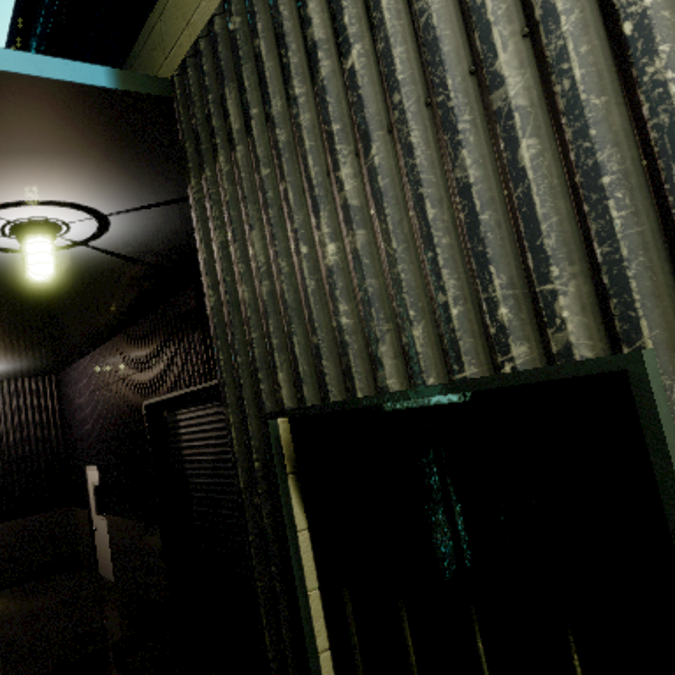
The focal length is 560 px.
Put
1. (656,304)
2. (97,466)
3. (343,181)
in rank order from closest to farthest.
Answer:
(656,304)
(343,181)
(97,466)

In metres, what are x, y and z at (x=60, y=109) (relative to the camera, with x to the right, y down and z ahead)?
(-1.55, -1.28, 2.93)

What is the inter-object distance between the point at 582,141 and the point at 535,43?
0.30 meters

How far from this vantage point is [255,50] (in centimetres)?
243

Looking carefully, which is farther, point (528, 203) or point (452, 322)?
point (452, 322)

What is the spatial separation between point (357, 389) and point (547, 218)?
0.89 m

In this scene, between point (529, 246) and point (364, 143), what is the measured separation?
73cm

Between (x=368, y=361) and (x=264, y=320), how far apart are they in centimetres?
68

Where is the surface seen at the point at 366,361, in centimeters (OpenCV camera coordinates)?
(9, 8, 206)

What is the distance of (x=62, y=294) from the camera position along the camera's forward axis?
6551mm

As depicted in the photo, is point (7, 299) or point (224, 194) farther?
point (7, 299)

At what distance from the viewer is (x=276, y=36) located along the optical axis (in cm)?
231

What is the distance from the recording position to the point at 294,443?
253cm

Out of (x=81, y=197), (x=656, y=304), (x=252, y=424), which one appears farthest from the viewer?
(x=81, y=197)

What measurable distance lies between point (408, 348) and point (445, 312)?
0.19 metres

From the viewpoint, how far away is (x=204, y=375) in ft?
24.2

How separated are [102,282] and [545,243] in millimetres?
5926

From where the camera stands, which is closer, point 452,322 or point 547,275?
point 547,275

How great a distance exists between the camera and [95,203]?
4212 millimetres

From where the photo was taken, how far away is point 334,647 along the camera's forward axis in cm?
242

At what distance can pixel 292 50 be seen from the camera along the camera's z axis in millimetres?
2236

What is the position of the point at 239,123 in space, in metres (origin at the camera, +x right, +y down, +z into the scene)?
(-0.46, -1.00, 2.57)

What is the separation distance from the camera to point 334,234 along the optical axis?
2.13m
